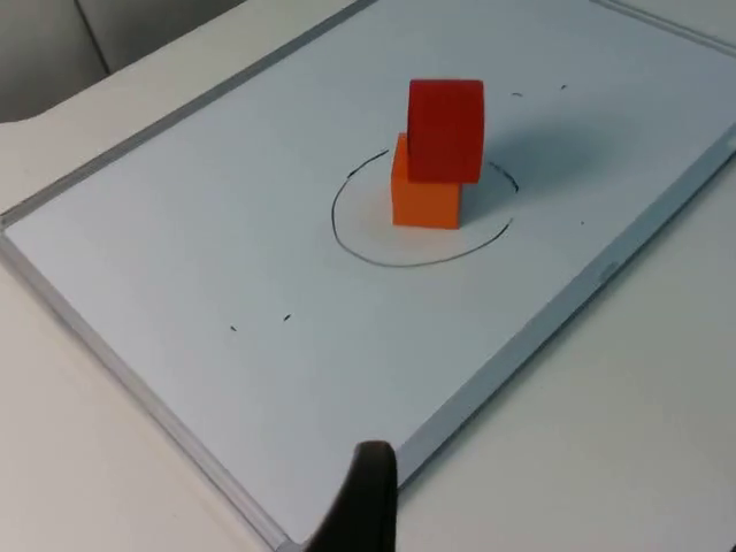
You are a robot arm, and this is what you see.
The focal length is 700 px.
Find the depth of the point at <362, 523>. 83 millimeters
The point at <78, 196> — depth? 584 millimeters
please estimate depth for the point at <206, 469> 427 millimeters
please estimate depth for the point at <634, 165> 557 millimeters
